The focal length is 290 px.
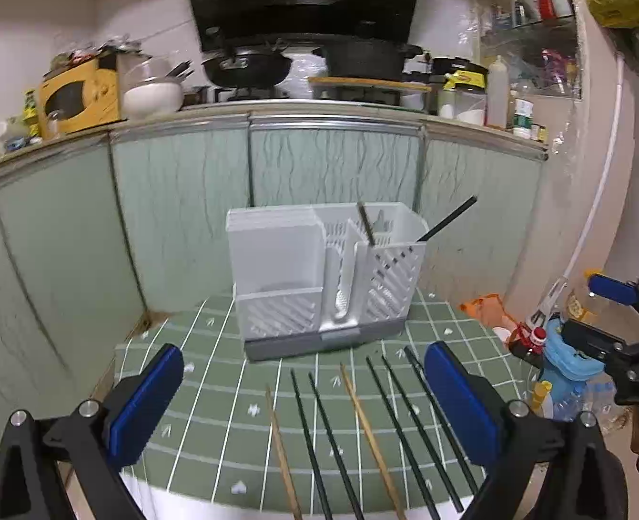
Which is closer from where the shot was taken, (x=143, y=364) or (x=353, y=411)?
(x=353, y=411)

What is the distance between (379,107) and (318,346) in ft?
2.108

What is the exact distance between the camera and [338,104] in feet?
2.235

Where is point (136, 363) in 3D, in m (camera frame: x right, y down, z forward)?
(-0.260, 0.147, 0.340)

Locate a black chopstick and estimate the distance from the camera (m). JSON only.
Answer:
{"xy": [447, 219], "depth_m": 0.326}

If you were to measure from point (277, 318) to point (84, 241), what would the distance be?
0.666 m

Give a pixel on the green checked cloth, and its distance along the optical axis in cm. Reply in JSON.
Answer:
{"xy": [216, 388], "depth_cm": 32.7}

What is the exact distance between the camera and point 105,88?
0.725 metres

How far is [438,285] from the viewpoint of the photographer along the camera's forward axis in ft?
2.920

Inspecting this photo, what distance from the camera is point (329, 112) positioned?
0.671 meters

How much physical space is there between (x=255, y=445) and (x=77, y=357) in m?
0.668

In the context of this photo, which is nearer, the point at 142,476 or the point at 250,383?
the point at 142,476

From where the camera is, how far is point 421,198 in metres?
0.759

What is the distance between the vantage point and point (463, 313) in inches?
19.21

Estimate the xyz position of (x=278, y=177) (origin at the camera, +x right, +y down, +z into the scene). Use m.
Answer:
(-0.107, -0.218, 0.750)

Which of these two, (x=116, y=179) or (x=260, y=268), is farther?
(x=116, y=179)

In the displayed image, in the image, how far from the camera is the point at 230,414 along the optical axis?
29.7cm

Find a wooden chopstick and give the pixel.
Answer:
(366, 223)

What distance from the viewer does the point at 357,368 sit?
376 millimetres

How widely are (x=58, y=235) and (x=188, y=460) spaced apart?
64.2 centimetres
